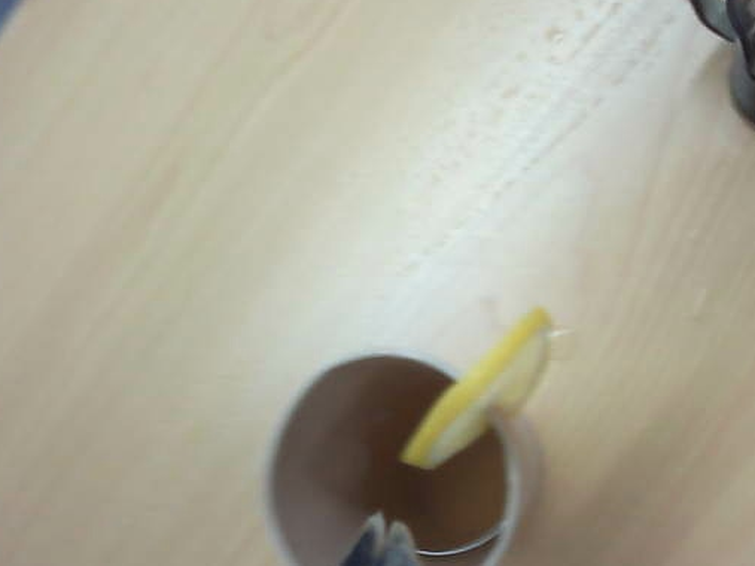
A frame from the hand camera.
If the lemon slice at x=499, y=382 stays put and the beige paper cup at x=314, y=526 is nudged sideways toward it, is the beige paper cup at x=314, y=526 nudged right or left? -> Right.
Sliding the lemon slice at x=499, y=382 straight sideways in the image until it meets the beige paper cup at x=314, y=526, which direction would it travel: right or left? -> Left.
